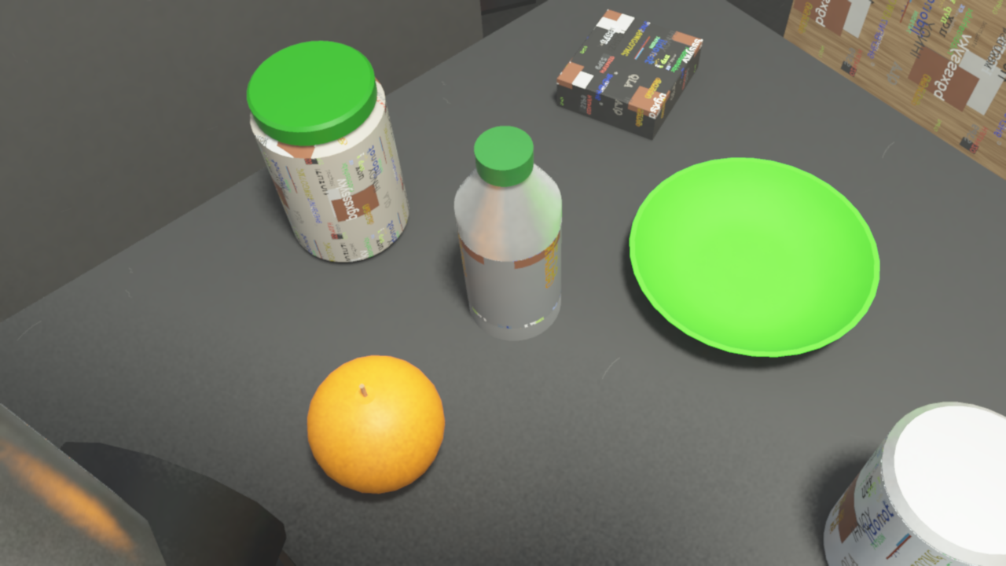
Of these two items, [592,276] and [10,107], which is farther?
[10,107]

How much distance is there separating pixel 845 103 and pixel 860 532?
0.352 metres

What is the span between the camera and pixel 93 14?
768 millimetres

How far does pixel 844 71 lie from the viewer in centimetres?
104.0

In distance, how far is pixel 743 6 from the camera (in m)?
1.850

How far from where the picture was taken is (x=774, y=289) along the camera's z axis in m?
0.559

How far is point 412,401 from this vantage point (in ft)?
1.520

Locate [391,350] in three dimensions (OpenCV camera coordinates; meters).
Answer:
(-0.070, 0.042, 0.553)

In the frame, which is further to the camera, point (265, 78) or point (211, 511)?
point (265, 78)

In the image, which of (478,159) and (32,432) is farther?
(478,159)

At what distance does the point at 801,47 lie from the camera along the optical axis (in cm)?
107.3

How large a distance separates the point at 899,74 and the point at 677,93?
46.0 cm

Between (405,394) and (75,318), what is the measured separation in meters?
0.257

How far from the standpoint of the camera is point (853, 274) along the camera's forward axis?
546 millimetres

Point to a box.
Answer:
(629, 74)

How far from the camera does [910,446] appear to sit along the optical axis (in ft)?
1.267

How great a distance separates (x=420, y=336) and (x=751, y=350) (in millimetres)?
201

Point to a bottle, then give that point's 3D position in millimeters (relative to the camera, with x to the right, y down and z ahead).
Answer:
[510, 237], at (4, -24, 467)

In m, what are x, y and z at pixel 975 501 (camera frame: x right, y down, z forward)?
(0.198, 0.091, 0.371)
